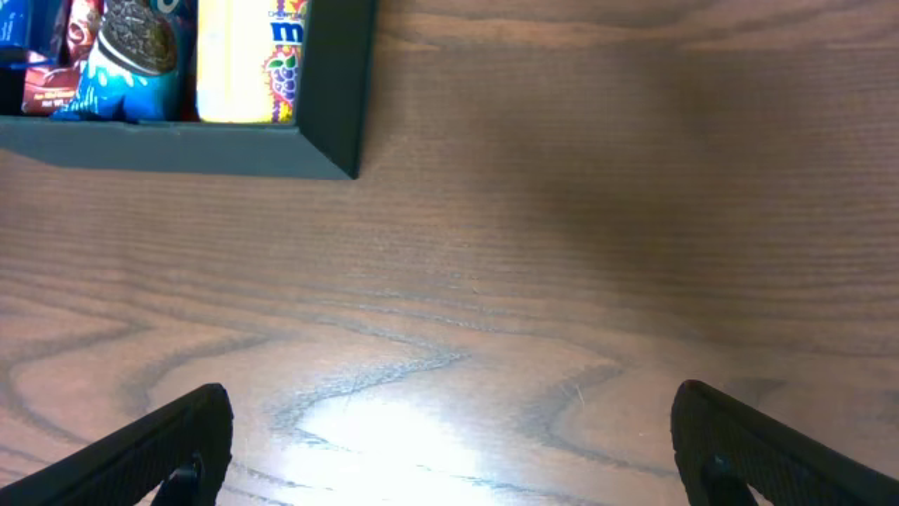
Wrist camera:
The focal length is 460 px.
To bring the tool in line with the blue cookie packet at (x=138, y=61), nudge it left.
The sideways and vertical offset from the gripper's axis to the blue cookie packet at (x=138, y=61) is 5.8 in to the left and 2.5 in up.
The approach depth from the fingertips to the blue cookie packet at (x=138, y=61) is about 6.4 in.
